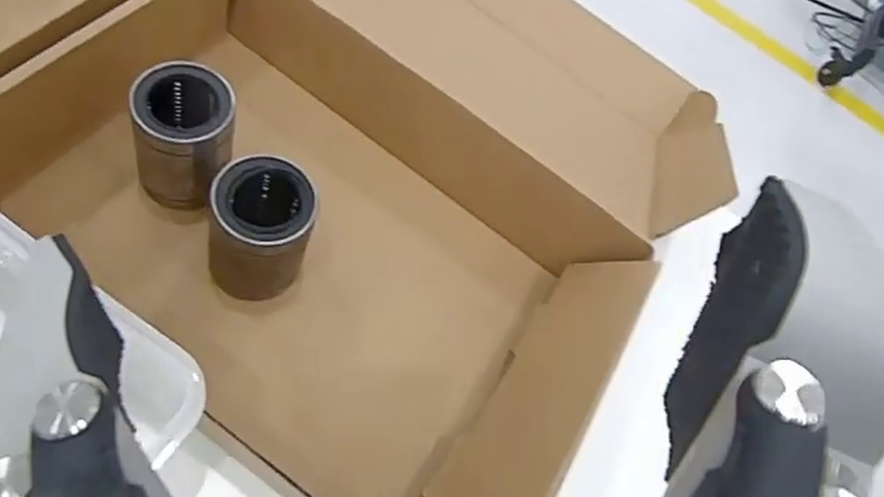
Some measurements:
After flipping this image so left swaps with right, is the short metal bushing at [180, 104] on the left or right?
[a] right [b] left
a
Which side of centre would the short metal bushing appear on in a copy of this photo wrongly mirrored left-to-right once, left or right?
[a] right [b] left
a
